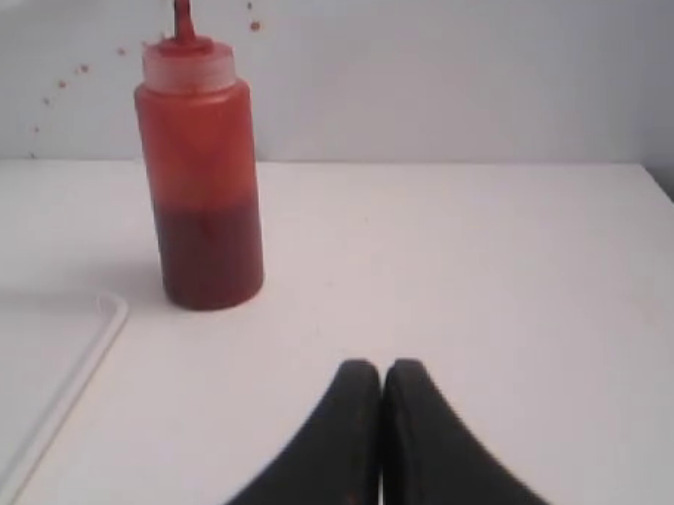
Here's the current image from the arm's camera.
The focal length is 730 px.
Q: Estimate the camera's range to the surface at column 349, row 86. In cm, please. A rough figure will do. Reply in plain English.
A: It's about 71 cm away.
Q: Estimate the camera's range to the bottle located at column 198, row 186. In cm, please. A rough figure will do. Reply in plain English.
A: It's about 47 cm away.
Q: Estimate the camera's range to the surface at column 61, row 211. In cm, please. A rough figure will do. Reply in plain English.
A: It's about 65 cm away.
